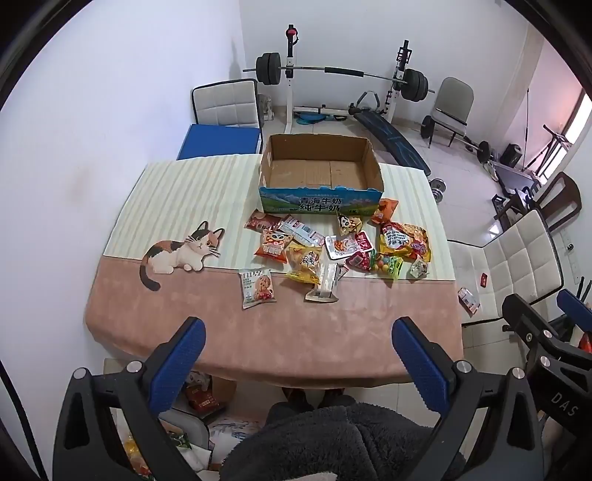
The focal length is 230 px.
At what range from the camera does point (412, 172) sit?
0.84 metres

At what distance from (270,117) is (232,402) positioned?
2799 millimetres

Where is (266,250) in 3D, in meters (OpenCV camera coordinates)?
(-0.079, 0.002, 0.630)

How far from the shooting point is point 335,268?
1.930ft

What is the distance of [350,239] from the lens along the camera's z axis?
656mm

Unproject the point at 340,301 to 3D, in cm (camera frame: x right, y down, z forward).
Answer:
(11.7, 13.3, 56.2)

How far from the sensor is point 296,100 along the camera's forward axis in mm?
2266

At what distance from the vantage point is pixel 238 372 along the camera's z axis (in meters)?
0.48

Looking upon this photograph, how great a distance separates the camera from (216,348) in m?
0.50

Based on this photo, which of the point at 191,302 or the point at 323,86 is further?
the point at 323,86

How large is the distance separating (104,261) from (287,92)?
7.509 ft

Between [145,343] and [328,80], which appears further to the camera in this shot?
[328,80]

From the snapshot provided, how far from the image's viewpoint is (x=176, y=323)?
522 mm

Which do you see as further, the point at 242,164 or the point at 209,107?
the point at 209,107

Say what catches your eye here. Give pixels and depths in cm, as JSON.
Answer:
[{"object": "table", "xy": [166, 308], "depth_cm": 54.2}, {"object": "cardboard box", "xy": [320, 168], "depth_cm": 79.5}]

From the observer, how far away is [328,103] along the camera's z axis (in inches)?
89.10

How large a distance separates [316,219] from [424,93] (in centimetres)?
198.3

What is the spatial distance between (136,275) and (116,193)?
373mm
